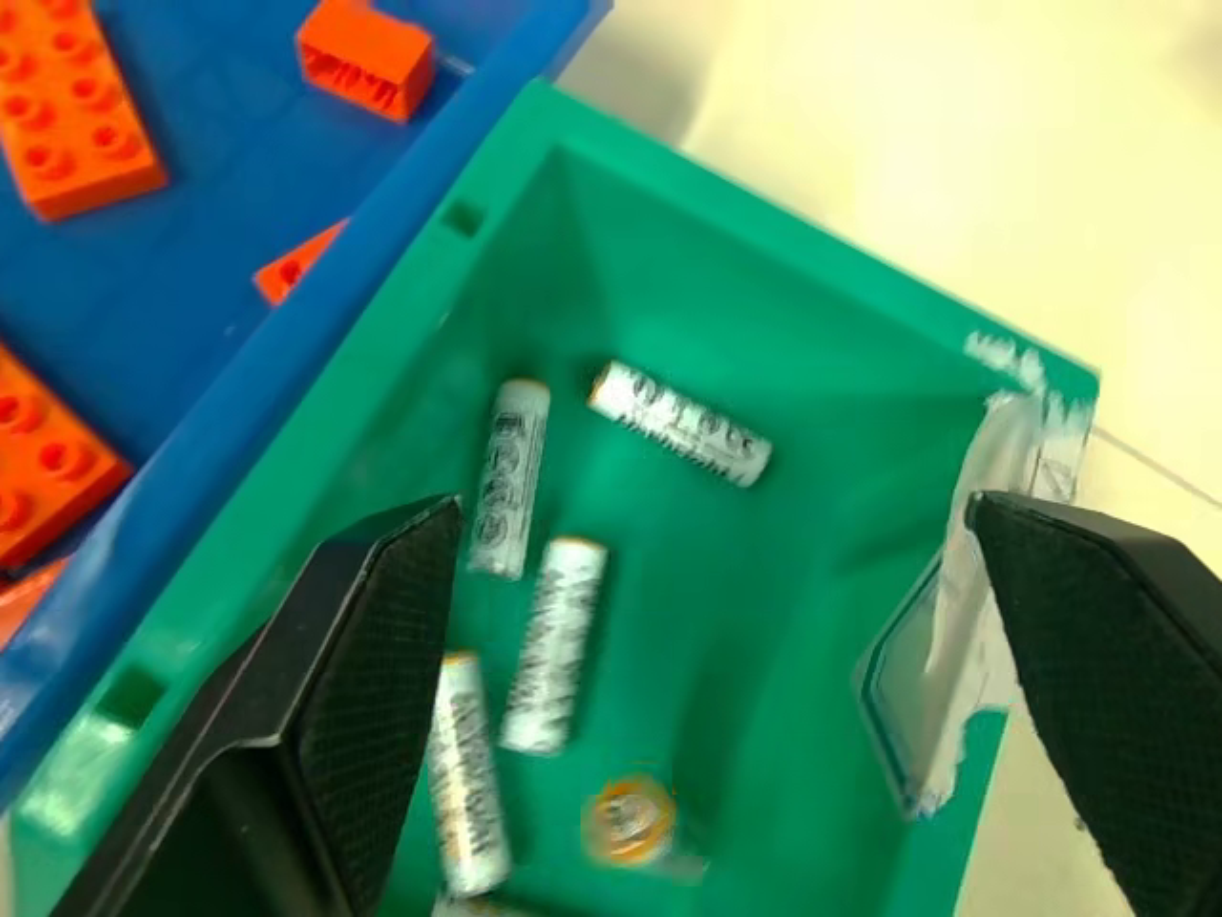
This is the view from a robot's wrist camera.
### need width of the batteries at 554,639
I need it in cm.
About 1.5 cm.

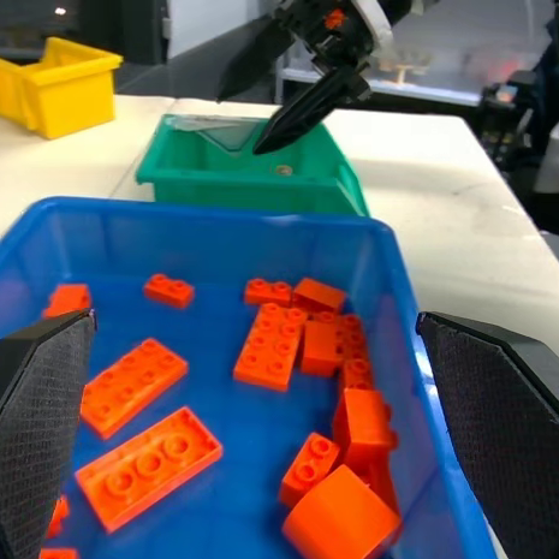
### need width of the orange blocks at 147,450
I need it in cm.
About 3.1 cm.

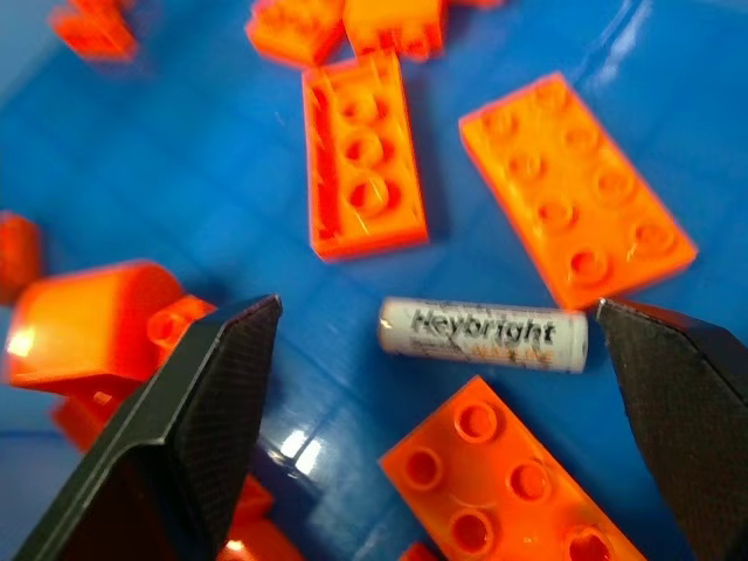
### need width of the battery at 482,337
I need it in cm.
About 1.4 cm.

